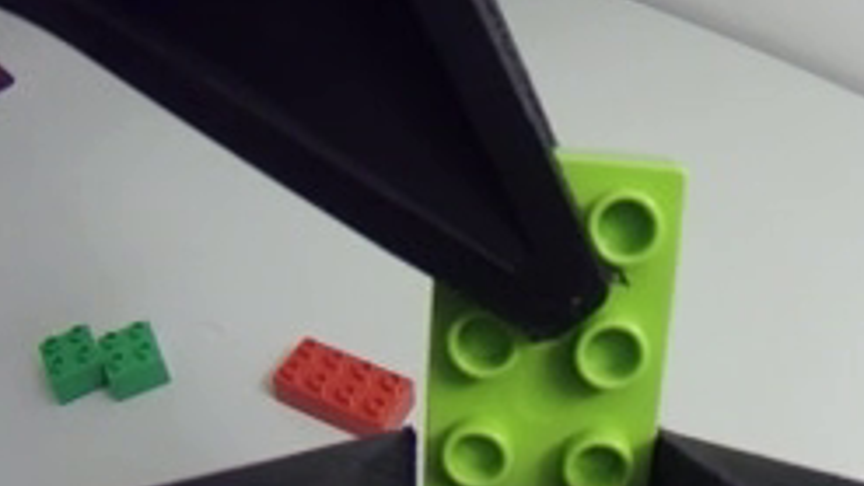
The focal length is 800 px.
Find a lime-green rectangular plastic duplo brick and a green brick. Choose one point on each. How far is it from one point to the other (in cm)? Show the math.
Lime-green rectangular plastic duplo brick: at (543, 403), depth ≈ 10.2 cm
Green brick: at (131, 347), depth ≈ 36.8 cm
Difference across the image ≈ 21.2 cm
Depth difference = 36.8 - 10.2 = 26.6 cm
Total distance = √(difference across the image² + depth difference²) = √(21.2² + 26.6²) = 34.0 cm
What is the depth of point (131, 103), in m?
0.580
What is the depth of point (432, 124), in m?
0.086
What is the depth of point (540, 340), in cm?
9.2
